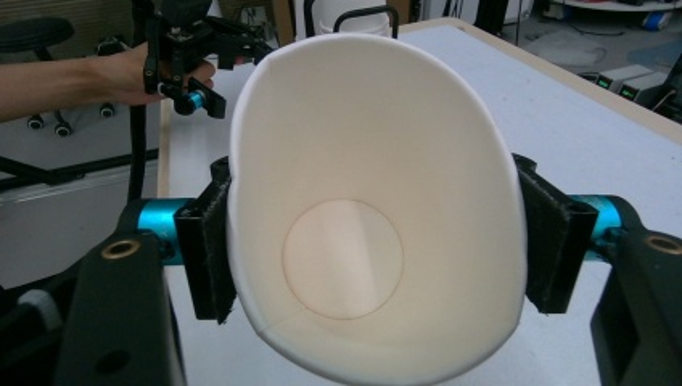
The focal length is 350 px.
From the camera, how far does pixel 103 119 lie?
6.105 feet

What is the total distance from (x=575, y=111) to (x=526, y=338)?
1.012 ft

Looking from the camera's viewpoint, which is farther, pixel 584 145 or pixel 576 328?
pixel 584 145

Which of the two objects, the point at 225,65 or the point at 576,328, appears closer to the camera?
the point at 576,328

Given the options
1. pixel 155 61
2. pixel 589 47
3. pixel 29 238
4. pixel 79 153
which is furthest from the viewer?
pixel 589 47

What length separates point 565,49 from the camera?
2075 mm

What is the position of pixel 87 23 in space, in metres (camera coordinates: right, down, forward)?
(-1.717, -1.146, 2.349)

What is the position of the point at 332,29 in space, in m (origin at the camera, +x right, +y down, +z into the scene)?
(-0.009, -0.167, 0.358)

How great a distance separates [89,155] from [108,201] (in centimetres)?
42.3

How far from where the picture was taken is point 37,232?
1258mm

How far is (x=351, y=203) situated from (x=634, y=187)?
12.12 inches

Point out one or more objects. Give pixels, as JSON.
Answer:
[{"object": "cup", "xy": [370, 200]}]

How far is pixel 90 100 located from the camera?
38.6cm

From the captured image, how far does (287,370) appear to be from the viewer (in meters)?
0.22

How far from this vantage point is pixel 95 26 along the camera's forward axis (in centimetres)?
238.6

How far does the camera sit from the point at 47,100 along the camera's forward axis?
1.223 ft

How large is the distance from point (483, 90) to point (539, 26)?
2431 millimetres

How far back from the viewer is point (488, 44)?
574 millimetres
